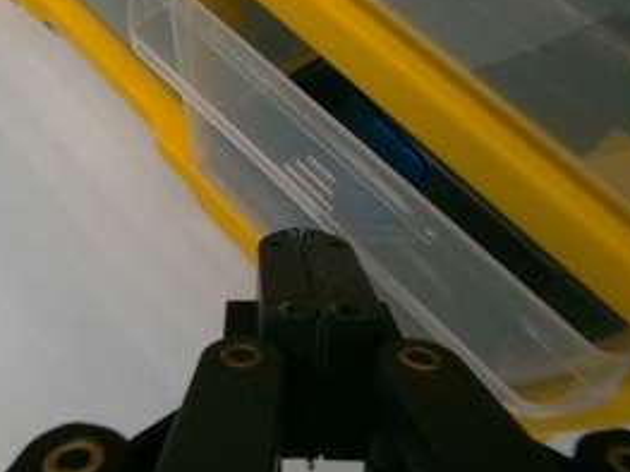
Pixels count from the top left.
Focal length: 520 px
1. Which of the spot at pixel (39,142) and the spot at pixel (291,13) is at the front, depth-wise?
the spot at pixel (291,13)
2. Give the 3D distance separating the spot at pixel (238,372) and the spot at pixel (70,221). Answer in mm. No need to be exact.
151 mm
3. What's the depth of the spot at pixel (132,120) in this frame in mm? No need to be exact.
214 mm
